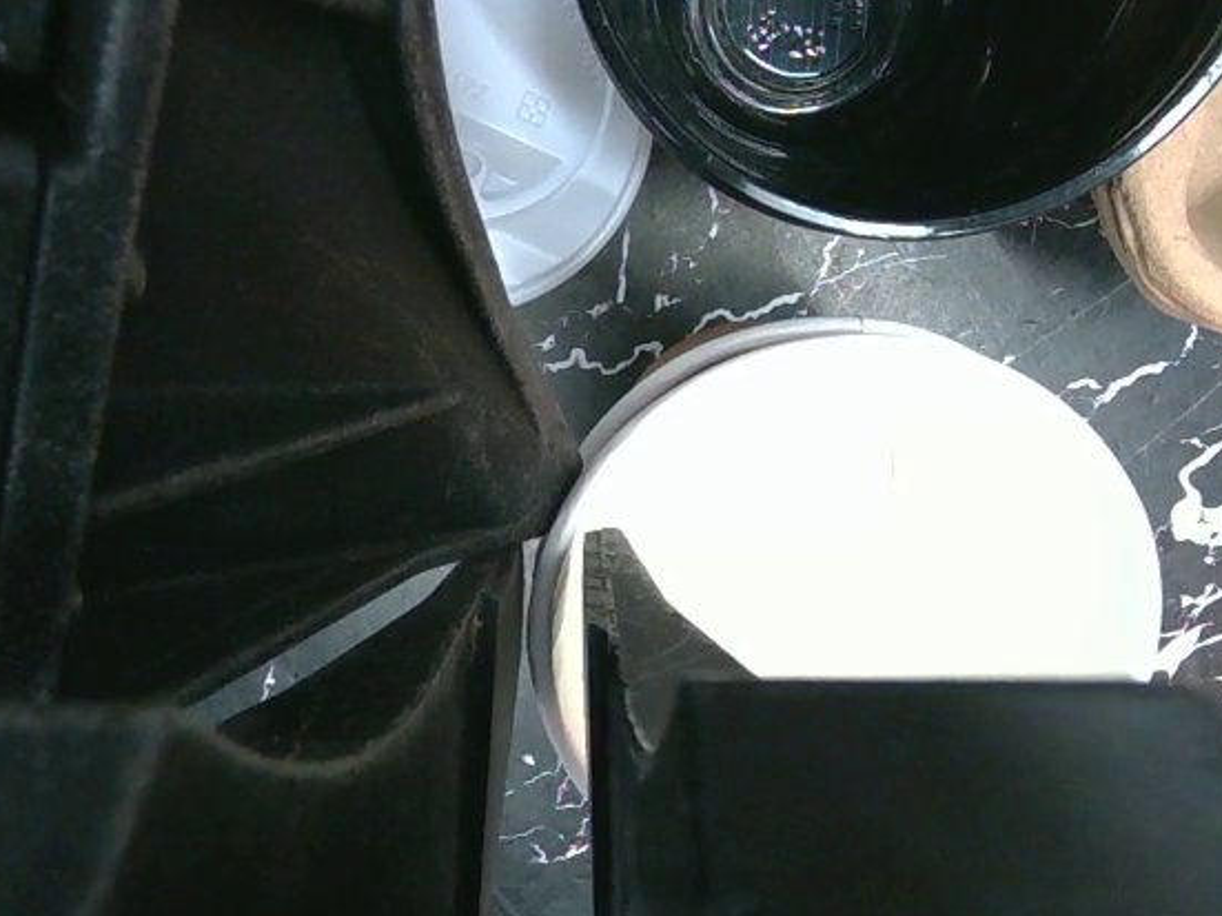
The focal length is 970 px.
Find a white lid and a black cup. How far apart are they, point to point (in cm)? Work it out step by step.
White lid: at (872, 502), depth ≈ 13.5 cm
Black cup: at (910, 58), depth ≈ 19.7 cm
Offset in the image plane ≈ 9.0 cm
Depth offset = 19.7 - 13.5 = 6.2 cm
Straight-line distance = sqrt(offset in the image plane^2 + depth offset^2) = sqrt(9.0^2 + 6.2^2) = 10.9 cm
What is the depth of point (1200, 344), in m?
0.228
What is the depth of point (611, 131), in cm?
20.0
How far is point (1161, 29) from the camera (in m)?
0.125
